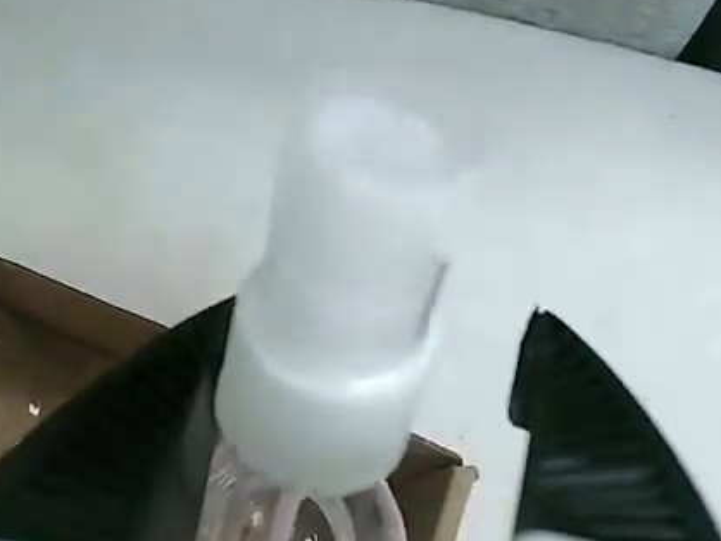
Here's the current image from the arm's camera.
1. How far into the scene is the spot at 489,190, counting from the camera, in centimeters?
25.4 cm
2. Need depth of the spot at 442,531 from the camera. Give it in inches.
6.6 in
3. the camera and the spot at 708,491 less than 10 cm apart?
no
